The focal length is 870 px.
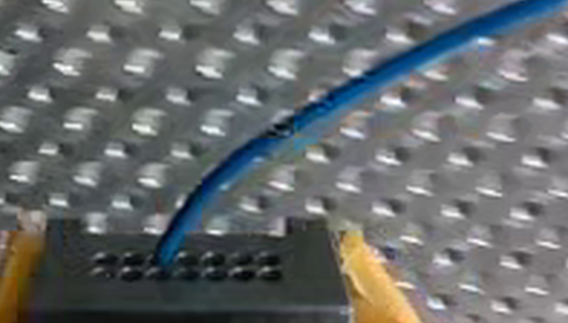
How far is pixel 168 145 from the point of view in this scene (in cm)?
25.5

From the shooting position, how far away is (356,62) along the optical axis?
0.782ft

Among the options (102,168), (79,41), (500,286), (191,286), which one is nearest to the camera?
(191,286)

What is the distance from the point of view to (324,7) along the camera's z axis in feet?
0.750

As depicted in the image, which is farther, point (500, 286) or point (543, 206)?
point (500, 286)

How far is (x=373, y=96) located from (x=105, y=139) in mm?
79

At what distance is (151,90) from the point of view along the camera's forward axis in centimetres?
24.3

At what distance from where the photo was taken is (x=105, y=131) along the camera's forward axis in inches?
9.90

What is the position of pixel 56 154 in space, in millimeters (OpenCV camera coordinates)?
(-69, -2, 256)

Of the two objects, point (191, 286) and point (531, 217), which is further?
point (531, 217)

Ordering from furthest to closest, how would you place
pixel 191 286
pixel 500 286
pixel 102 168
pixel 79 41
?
1. pixel 500 286
2. pixel 102 168
3. pixel 79 41
4. pixel 191 286

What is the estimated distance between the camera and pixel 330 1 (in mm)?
228

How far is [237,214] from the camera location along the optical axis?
0.272 m

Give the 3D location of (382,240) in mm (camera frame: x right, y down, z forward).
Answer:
(30, 25, 280)

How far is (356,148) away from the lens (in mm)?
257

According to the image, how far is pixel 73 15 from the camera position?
22.8 centimetres

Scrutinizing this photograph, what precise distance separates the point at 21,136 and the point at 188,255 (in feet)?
0.506

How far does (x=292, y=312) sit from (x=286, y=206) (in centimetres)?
16.4

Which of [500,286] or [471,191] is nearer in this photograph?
[471,191]

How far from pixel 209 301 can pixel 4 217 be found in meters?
0.184

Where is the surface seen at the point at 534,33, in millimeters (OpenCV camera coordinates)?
(64, -33, 235)

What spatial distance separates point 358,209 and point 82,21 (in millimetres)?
102

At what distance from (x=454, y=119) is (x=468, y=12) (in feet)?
0.110
